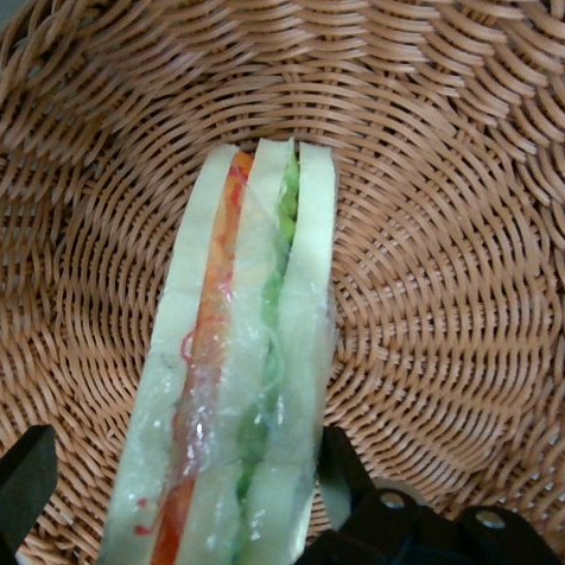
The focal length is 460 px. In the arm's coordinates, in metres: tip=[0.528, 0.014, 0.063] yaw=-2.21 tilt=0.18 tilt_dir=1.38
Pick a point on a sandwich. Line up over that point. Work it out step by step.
Sandwich: pixel (241, 375)
Spot straight below the gripper: (191, 433)
Offset right in the picture ≈ 0.021 m
Offset up in the picture ≈ 0.034 m
Picture right, in the arm's axes = (cos(yaw), sin(yaw)) = (cos(-2.21), sin(-2.21)) = (-0.597, -0.803)
Picture up, in the arm's axes = (-sin(yaw), cos(yaw)) = (0.803, -0.597)
Move = offset right × picture right + offset up × picture up = 0.021 × (-0.597, -0.803) + 0.034 × (0.803, -0.597) = (0.015, -0.037) m
New position = tip + move = (0.528, 0.014) + (0.015, -0.037) = (0.543, -0.023) m
Length of the move = √(0.015² + (-0.037)²) = 0.040 m
Lined up before moving (within 0.02 m)? 0.040 ≥ 0.02, so no
